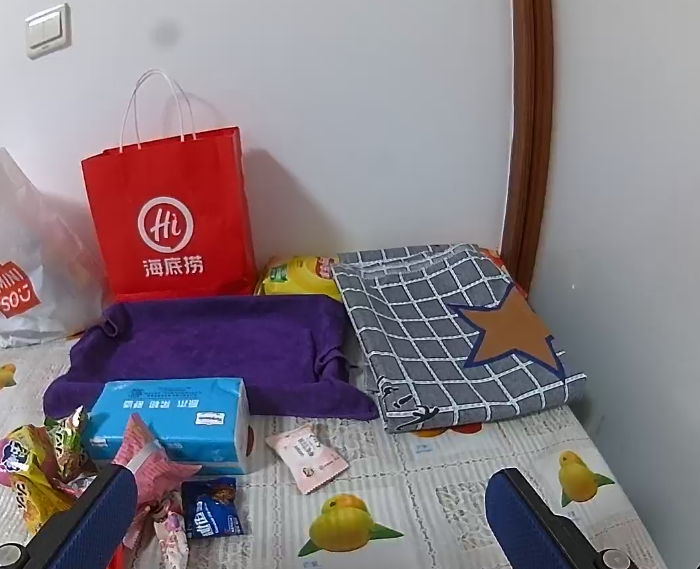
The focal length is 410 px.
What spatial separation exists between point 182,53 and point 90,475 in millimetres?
595

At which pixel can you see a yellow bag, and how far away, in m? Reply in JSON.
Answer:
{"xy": [297, 278], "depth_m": 0.621}

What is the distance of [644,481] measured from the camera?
1.280 feet

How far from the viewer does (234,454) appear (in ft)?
1.066

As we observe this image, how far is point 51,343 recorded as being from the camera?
52.4 cm

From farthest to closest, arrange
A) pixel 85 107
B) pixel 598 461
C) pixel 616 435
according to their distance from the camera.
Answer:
1. pixel 85 107
2. pixel 616 435
3. pixel 598 461

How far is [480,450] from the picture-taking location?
377 millimetres

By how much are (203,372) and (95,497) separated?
42.2 cm

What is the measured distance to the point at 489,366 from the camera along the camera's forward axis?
1.540ft

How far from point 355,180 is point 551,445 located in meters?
0.491

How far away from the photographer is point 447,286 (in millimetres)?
602

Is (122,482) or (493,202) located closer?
(122,482)

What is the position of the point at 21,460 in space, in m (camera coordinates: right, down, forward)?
(-0.306, 0.152, 0.267)

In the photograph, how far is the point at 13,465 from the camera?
0.261 m

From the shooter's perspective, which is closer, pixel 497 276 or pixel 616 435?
pixel 616 435

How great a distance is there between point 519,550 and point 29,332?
2.311 feet

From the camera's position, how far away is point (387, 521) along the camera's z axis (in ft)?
0.999

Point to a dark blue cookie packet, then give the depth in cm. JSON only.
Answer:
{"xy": [214, 515], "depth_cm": 28.4}

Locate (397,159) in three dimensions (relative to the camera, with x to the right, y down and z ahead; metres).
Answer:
(0.080, -0.209, 0.666)
